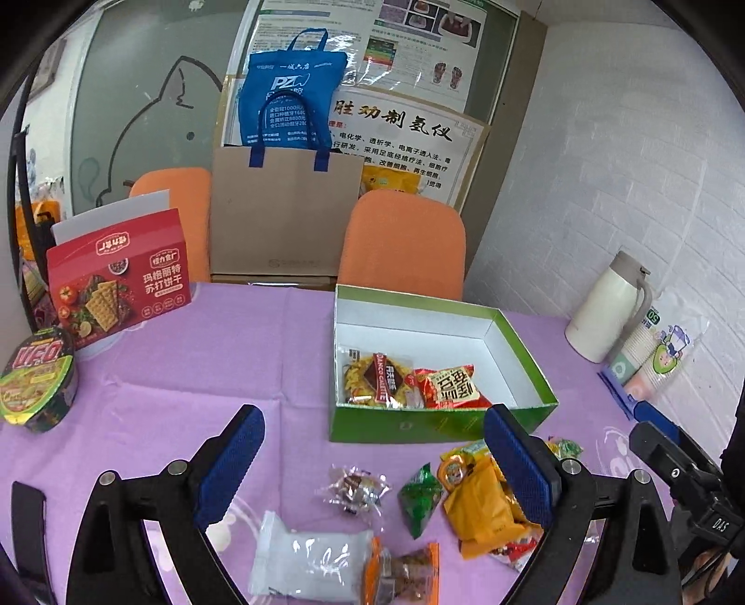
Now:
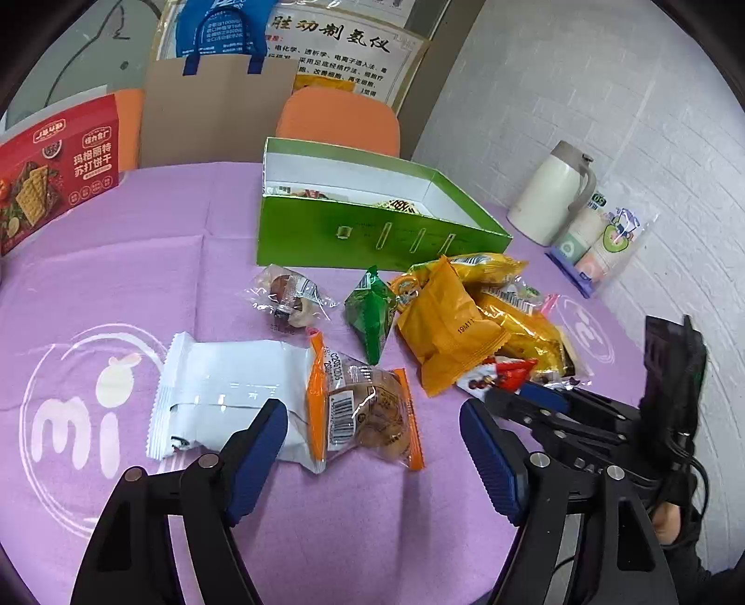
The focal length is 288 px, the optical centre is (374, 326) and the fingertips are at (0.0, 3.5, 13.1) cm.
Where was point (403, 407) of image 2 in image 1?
[429, 580]
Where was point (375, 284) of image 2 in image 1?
[427, 480]
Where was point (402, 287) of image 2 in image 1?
[450, 469]
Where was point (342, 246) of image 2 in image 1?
[403, 432]
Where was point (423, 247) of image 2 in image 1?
[475, 426]
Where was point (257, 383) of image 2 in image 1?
[330, 563]
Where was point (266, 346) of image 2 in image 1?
[338, 538]
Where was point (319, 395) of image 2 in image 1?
[372, 577]
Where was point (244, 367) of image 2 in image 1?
[320, 550]
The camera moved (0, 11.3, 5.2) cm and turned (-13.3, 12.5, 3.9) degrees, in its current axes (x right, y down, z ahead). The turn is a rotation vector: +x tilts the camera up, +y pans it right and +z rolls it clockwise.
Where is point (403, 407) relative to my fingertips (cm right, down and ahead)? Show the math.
Match in image 1: (429, 580)
Lens distortion: too large to triangulate
Depth by eye ≈ 14.8 cm
Right of the camera ≈ 1.6 cm
Down from the camera ≈ 4.3 cm
From the fingertips = (right, down, depth) − fingertips = (1.6, 4.3, 14.8) − (0.0, 3.5, 13.1) = (1.6, 0.8, 1.7) cm
Between the fingers? maybe
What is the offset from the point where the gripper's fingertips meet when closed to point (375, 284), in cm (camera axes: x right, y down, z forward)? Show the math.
Match in image 1: (427, 480)
Lens distortion: too large to triangulate
Depth by eye ≈ 19.9 cm
Right of the camera = (x − centre x) × depth ÷ focal length = (375 − 374) × 19.9 ÷ 288 = 0.1 cm
Down from the camera = (y − centre y) × depth ÷ focal length = (284 − 326) × 19.9 ÷ 288 = -2.9 cm
From the fingertips = (right, down, depth) − fingertips = (0.1, -2.9, 19.9) − (0.0, 3.5, 13.1) = (0.1, -6.4, 6.8) cm
Between the fingers? no
